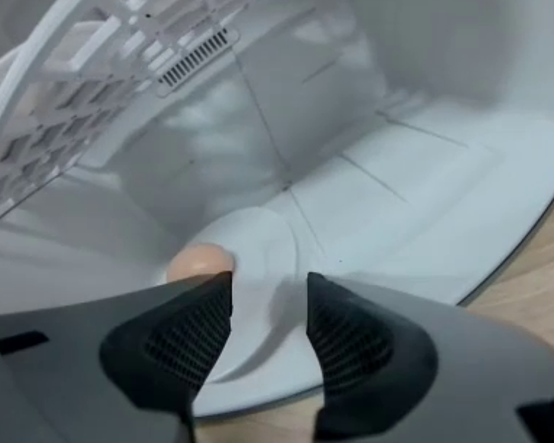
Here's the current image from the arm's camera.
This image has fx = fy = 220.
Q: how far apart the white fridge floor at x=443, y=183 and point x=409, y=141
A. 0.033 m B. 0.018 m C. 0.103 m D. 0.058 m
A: D
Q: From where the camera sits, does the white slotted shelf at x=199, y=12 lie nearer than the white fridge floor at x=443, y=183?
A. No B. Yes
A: B
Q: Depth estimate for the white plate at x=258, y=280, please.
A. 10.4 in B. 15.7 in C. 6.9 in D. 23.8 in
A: C
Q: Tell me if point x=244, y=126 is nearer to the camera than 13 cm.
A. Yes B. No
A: B
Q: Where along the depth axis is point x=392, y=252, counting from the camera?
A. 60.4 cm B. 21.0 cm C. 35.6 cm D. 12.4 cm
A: D
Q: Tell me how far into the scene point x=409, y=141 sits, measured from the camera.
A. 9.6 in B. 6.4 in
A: B
